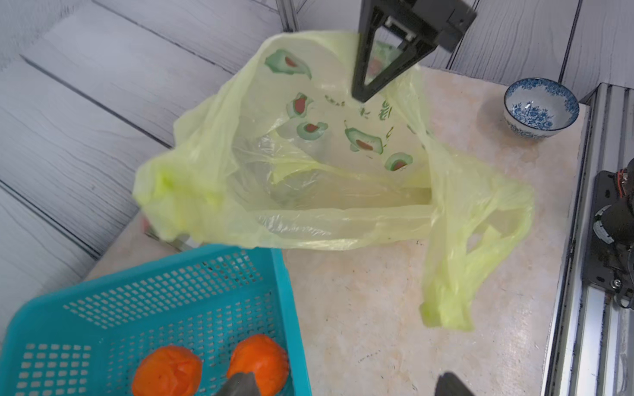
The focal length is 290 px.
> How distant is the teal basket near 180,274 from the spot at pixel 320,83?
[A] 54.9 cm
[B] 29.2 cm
B
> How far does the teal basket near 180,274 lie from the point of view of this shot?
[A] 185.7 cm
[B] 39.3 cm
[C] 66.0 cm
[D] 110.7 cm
B
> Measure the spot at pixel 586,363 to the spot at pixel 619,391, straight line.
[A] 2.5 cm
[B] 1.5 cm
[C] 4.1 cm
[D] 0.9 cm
C
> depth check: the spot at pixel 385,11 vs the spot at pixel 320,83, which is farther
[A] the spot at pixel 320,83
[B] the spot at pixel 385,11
A
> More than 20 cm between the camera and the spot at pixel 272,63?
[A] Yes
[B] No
A
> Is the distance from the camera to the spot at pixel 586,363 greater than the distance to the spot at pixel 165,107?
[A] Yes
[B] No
B
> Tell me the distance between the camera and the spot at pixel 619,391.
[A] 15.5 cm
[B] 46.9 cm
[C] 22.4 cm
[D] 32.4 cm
D
